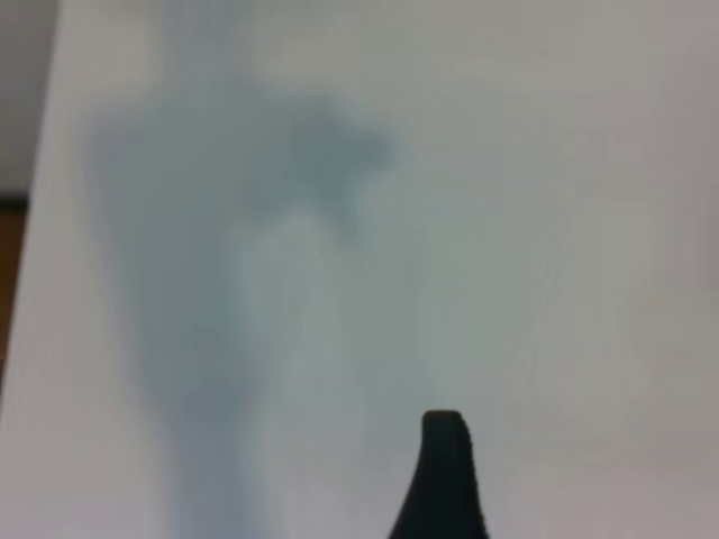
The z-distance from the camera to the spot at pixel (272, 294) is 0.409 m.
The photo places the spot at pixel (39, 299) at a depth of 0.421 m.
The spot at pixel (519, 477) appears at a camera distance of 0.402 m.
